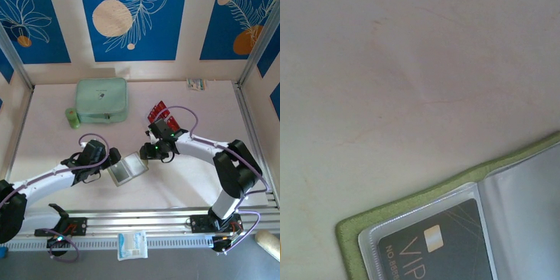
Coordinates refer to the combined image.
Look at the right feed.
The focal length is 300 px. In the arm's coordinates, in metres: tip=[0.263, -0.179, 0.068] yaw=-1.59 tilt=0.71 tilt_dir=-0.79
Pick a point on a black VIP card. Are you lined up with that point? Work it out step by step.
Black VIP card: at (434, 260)
Spot straight below the gripper: (369, 203)
Gap right in the image ≈ 0.032 m
Gap up in the image ≈ -0.031 m
Image right, in the arm's axes = (cos(yaw), sin(yaw)) = (cos(-1.59), sin(-1.59)) = (-0.019, -1.000)
Image up, in the arm's axes = (-sin(yaw), cos(yaw)) = (1.000, -0.019)
Move = gap right × image right + gap up × image up = 0.032 × (-0.019, -1.000) + (-0.031) × (1.000, -0.019) = (-0.032, -0.031) m
New position = tip + move = (0.263, -0.179) + (-0.032, -0.031) = (0.231, -0.210) m
Distance to move = √((-0.032)² + (-0.031)²) = 0.045 m
Lined up (within 0.02 m)? 0.045 ≥ 0.02, so no
